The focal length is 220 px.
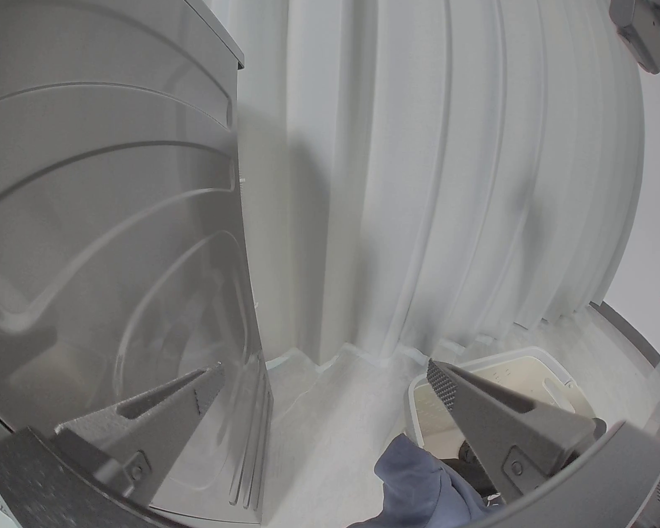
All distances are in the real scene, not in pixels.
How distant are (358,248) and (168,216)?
1.713 feet

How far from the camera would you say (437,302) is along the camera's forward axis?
0.672 metres

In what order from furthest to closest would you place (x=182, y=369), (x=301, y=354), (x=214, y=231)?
1. (x=301, y=354)
2. (x=214, y=231)
3. (x=182, y=369)

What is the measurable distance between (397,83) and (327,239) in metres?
0.415

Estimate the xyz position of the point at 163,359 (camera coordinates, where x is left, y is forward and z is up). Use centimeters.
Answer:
(12.4, 12.9, -7.3)

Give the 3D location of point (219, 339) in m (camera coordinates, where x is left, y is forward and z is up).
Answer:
(0.133, 0.238, -0.092)

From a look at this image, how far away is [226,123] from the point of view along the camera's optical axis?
0.231 metres

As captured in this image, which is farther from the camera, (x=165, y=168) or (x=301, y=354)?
(x=301, y=354)

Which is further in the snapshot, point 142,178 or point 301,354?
point 301,354

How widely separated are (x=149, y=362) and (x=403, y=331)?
0.815 meters

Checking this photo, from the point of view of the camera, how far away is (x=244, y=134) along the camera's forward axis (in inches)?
14.95

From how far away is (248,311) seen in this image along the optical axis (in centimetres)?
36.5

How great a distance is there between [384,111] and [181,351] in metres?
0.595

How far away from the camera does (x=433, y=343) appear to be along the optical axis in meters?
0.729

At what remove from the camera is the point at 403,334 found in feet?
2.627

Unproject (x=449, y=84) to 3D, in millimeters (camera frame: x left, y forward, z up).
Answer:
(-273, 358, 399)

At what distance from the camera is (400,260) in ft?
1.904

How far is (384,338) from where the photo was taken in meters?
0.712

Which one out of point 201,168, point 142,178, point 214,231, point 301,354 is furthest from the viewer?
point 301,354

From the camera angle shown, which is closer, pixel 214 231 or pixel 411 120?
pixel 214 231

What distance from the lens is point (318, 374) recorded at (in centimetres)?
70.6

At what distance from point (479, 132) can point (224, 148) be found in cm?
58.5

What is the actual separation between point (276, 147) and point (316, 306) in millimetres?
429
